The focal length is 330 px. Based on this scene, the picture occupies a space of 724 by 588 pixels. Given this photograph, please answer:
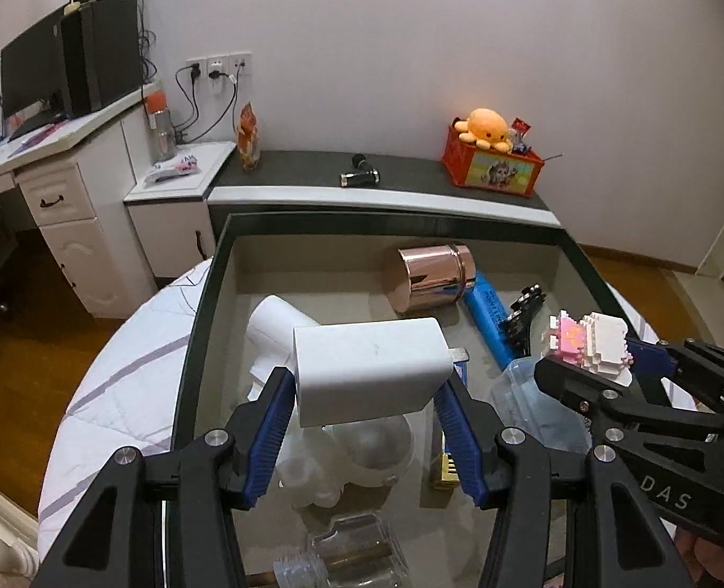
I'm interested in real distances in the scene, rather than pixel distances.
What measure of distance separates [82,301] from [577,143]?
2.15 metres

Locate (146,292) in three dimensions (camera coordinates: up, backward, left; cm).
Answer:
(0.2, -100.9, 78.6)

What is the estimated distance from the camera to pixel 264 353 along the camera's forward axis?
15.4 centimetres

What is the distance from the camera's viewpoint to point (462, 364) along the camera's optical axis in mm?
187

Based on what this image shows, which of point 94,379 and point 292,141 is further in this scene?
point 292,141

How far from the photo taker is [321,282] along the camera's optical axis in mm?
242

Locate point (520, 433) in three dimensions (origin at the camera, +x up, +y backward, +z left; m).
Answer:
(-0.036, -0.072, -0.041)

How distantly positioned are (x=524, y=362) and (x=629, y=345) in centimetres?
6.7

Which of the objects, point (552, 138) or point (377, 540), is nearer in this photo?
point (377, 540)

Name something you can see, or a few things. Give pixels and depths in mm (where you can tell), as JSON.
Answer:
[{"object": "white charger", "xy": [369, 367], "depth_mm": 93}, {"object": "clear bottle", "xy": [348, 563]}, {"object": "tray", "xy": [199, 322], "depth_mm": 151}]

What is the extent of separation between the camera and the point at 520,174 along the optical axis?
1011 millimetres

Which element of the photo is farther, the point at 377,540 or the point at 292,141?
the point at 292,141

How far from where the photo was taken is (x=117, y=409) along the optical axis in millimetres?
155

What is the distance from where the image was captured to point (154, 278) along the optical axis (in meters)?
1.06

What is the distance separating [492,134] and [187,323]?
1042 mm

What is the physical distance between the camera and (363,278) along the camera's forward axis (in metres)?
0.25

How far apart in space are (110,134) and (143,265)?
19.04 inches

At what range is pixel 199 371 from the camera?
144 millimetres
